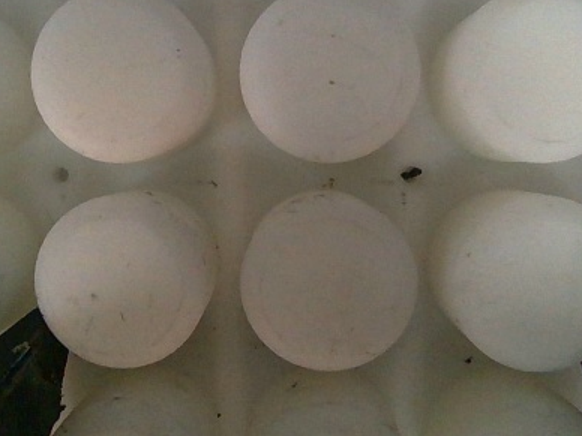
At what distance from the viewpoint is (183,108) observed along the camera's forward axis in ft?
0.269

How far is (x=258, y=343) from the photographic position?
0.101 metres

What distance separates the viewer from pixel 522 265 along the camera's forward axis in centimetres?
8.3

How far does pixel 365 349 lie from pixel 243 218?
3.0 centimetres

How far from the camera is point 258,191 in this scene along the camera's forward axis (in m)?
0.099

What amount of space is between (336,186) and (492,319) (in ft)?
0.104

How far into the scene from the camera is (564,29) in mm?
81

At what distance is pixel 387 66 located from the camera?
0.080 metres

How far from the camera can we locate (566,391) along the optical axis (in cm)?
10.3

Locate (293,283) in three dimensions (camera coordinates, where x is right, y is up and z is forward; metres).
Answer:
(0.000, -0.009, 0.083)

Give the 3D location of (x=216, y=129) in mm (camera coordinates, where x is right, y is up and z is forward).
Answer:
(-12, 15, 98)

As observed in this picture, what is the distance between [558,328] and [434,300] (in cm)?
2.1

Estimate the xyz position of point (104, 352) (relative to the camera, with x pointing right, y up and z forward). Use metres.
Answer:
(-0.026, -0.019, 0.083)

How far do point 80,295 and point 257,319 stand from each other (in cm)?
2.5

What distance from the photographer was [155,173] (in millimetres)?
99

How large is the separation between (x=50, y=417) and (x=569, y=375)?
8.5 cm

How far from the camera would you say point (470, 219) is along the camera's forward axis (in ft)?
0.287

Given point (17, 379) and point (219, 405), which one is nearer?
point (17, 379)

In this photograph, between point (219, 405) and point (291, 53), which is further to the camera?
point (219, 405)
